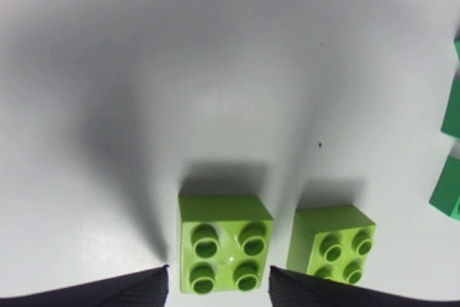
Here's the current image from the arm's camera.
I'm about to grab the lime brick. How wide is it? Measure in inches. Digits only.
1.1
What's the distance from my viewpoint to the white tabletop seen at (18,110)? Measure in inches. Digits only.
3.2
